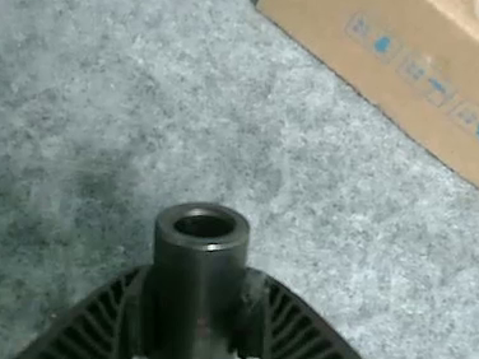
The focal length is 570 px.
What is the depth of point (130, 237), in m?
0.165
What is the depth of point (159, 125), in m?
0.185
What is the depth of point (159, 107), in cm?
18.8
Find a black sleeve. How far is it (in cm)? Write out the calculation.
Location: (201, 252)
Opposite edges: (142, 292), (239, 302)
Size in the image = sqrt((239 - 142)^2 + (302 - 292)^2) = 98 px
Physical size: about 2.0 cm
Depth = focal length * physical size / size in the image = 570 * 2.0 / 98 = 11.6 cm
